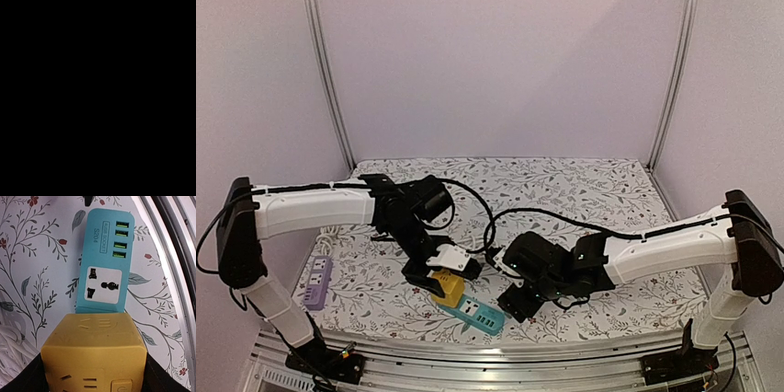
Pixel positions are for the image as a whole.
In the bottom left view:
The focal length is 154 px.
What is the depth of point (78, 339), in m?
0.084
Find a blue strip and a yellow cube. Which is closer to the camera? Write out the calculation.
Blue strip: pixel (104, 265), depth ≈ 14.9 cm
Yellow cube: pixel (92, 347), depth ≈ 7.5 cm
Depths: 7.5 < 14.9
Closer: yellow cube
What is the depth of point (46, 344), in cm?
7.8
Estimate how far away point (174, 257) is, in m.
0.187
